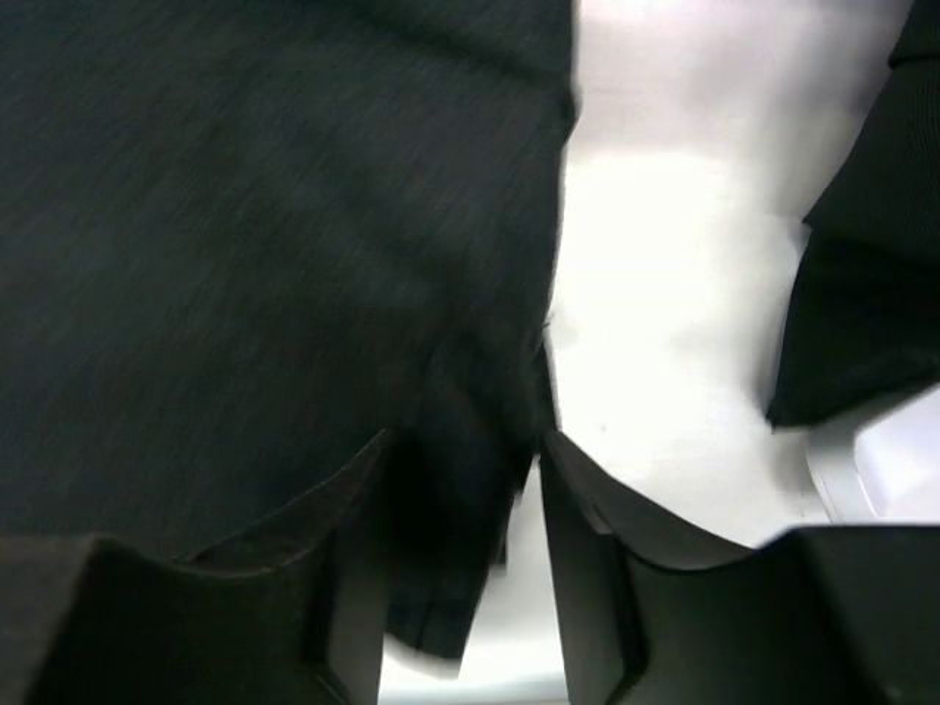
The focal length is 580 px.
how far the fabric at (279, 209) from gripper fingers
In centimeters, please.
approx. 9.0 centimetres
